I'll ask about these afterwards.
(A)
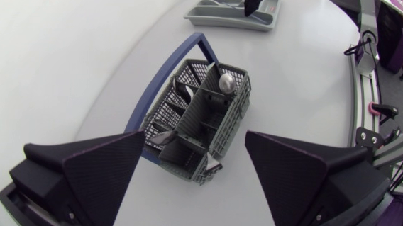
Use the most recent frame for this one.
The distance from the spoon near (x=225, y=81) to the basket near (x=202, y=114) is 11 cm.
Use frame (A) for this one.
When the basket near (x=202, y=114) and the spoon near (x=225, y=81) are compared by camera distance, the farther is the basket.
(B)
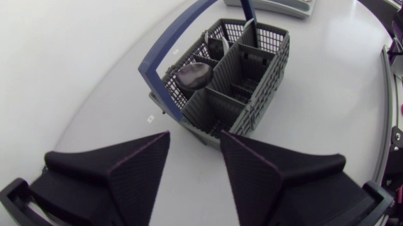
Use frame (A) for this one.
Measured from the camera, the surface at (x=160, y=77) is 21 cm away.
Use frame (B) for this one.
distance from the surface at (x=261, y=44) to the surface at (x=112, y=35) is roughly 57 cm
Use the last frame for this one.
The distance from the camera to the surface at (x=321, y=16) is 35 cm.
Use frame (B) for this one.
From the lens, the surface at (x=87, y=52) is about 48 cm away.
